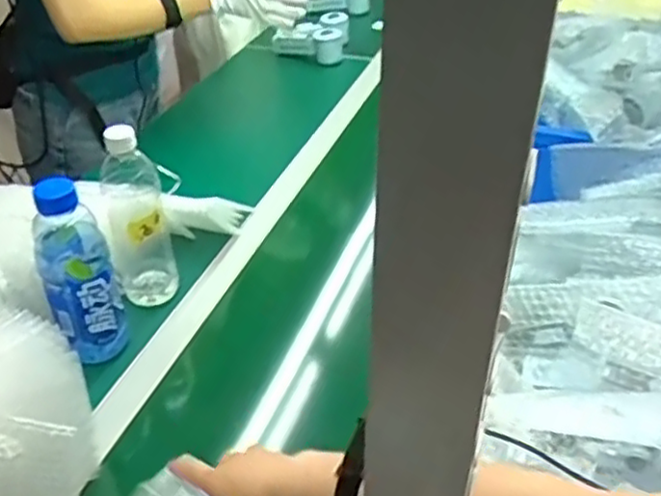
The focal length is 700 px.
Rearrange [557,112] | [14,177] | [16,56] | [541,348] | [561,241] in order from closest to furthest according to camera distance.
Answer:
[541,348] < [561,241] < [557,112] < [16,56] < [14,177]

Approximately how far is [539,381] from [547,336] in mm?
48

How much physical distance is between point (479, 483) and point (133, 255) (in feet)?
1.76

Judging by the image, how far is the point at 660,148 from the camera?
2.543 feet

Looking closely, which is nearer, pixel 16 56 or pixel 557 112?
pixel 557 112

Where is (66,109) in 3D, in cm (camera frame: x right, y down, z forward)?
(-43.0, -22.5, 113.7)

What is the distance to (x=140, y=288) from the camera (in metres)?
0.84

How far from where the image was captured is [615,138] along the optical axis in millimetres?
798

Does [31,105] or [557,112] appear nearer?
[557,112]

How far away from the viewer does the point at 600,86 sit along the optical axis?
2.749ft

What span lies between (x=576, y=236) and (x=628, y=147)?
128mm

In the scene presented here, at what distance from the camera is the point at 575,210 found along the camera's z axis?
779 millimetres

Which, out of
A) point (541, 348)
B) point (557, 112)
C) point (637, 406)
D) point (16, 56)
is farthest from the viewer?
point (16, 56)

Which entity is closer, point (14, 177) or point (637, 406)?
point (637, 406)

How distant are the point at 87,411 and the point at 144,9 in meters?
0.63

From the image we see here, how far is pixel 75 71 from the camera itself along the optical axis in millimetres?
1093

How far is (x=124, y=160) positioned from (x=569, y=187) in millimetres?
517

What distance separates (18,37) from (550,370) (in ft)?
3.01

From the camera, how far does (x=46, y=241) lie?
0.71 meters

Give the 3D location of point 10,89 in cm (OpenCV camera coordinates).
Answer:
(-54.3, -26.9, 118.6)

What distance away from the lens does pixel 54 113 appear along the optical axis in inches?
44.94

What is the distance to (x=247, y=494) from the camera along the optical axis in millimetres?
524

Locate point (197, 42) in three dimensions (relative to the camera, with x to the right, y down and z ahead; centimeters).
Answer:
(-28.6, -43.9, 149.8)
